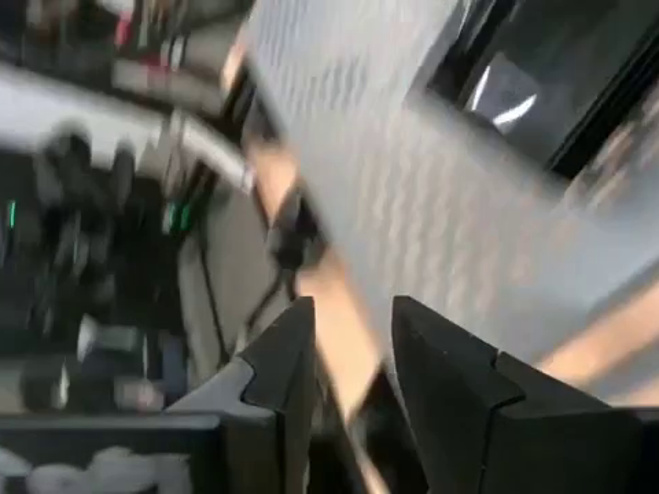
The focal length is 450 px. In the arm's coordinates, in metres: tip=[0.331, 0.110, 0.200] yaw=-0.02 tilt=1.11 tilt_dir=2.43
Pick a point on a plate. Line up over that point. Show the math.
Plate: pixel (558, 69)
Going straight down, the gripper lands at: (506, 329)
Error right in the image ≈ 0.033 m
Error up in the image ≈ 0.070 m
Image right, in the arm's axes = (cos(yaw), sin(yaw)) = (cos(-0.02), sin(-0.02)) = (1.000, -0.020)
Image up, in the arm's axes = (-sin(yaw), cos(yaw)) = (0.020, 1.000)
Move = error right * image right + error up * image up = 0.033 * (1.000, -0.020) + 0.070 * (0.020, 1.000) = (0.034, 0.069) m
New position = tip + move = (0.331, 0.110) + (0.034, 0.069) = (0.365, 0.179) m
Length of the move = sqrt(0.034^2 + 0.069^2) = 0.077 m
Lined up before moving (within 0.02 m)? 0.077 >= 0.02, so no
